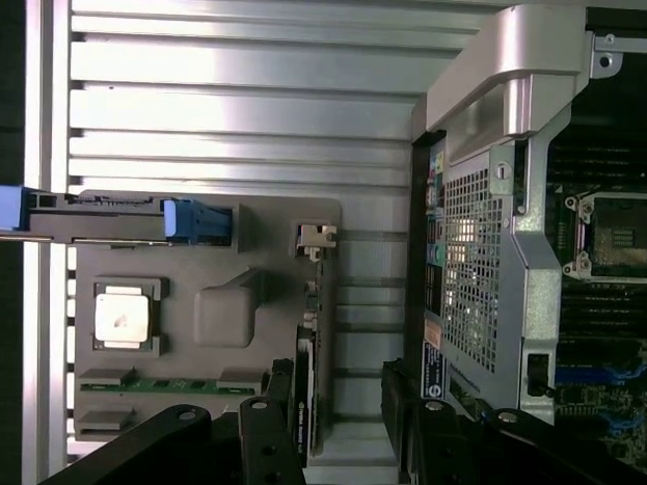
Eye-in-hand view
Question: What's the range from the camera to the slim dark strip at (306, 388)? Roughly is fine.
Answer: 27 cm.

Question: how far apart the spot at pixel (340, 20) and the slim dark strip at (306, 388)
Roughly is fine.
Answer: 30 cm.

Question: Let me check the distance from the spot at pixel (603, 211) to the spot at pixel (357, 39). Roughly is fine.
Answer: 25 cm.

